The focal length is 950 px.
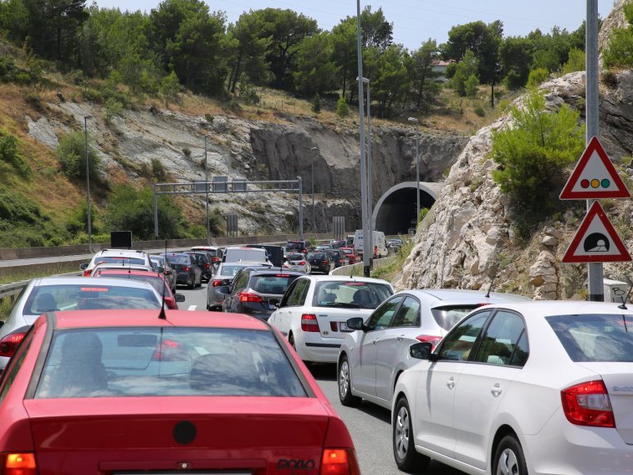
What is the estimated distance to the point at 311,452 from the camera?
414 centimetres

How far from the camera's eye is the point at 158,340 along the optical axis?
4866 mm

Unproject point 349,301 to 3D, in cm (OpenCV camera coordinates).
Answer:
(52, 101, 1502)

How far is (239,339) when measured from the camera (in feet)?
16.5

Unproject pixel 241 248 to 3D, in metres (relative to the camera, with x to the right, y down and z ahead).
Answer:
(-3.11, 0.47, 39.23)

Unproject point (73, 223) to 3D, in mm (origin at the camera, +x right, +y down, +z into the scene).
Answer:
(-19728, -1119, 77124)

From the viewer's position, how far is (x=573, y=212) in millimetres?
22091

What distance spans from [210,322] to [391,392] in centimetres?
535

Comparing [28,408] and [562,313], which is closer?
[28,408]

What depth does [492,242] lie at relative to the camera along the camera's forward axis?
2372cm

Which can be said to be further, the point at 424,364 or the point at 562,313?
the point at 424,364

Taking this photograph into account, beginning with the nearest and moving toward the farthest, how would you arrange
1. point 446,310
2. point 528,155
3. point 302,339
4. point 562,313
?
1. point 562,313
2. point 446,310
3. point 302,339
4. point 528,155

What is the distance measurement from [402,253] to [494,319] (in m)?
33.4

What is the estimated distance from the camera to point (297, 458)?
13.4 ft

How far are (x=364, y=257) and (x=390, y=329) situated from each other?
27.3 meters

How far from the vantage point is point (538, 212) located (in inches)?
913

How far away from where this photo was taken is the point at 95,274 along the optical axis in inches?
694

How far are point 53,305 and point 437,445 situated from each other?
16.6 ft

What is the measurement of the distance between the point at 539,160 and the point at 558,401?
58.8 feet

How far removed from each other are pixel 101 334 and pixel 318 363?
11.0 meters

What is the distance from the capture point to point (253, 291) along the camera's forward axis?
61.7 feet

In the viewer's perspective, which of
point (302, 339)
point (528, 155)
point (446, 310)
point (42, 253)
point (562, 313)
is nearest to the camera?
point (562, 313)
